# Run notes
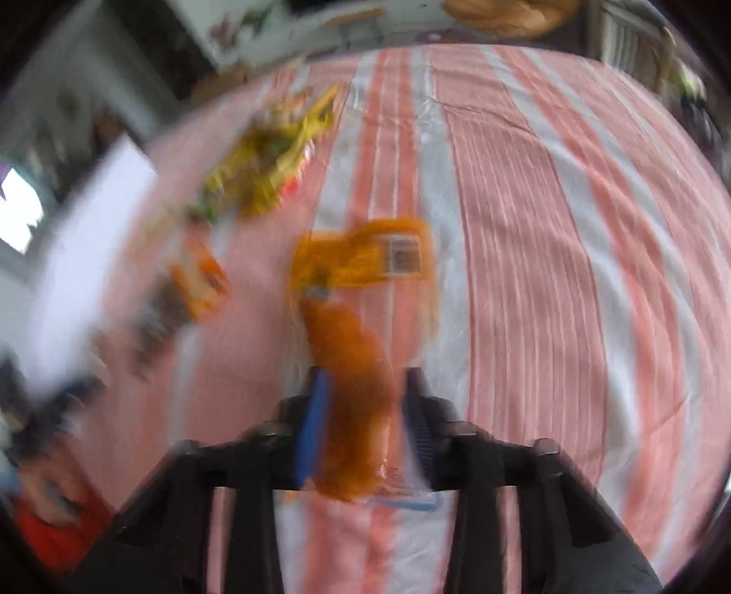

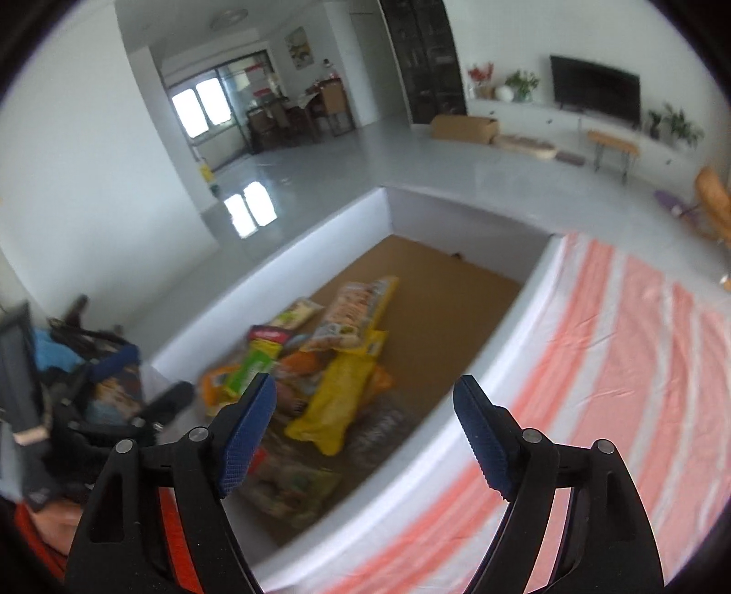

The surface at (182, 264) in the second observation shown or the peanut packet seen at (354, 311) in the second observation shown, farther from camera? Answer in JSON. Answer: {"result": "surface at (182, 264) in the second observation shown"}
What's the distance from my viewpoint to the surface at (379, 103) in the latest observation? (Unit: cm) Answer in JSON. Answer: {"result_cm": 347.1}
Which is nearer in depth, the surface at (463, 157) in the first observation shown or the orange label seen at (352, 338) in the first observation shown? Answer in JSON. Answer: {"result": "orange label seen at (352, 338) in the first observation shown"}
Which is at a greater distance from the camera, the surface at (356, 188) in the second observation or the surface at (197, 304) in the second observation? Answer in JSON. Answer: {"result": "surface at (356, 188) in the second observation"}
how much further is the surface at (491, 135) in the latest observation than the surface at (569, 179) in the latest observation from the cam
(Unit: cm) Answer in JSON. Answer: {"result_cm": 53.4}
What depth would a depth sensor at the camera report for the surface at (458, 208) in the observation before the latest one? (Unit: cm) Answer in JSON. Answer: {"result_cm": 19.1}
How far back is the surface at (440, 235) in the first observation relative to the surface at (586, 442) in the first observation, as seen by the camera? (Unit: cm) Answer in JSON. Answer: {"result_cm": 7.7}
